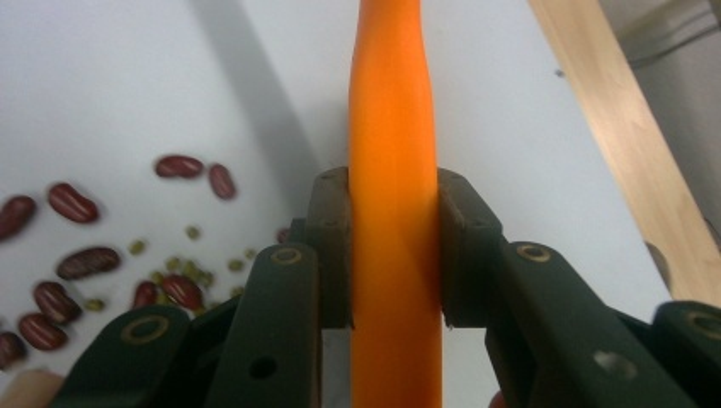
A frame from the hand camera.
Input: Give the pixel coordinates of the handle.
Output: 391,128
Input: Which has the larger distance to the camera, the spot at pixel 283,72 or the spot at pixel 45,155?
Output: The spot at pixel 283,72.
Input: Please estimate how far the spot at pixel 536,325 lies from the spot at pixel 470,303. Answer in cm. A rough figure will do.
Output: 2 cm.
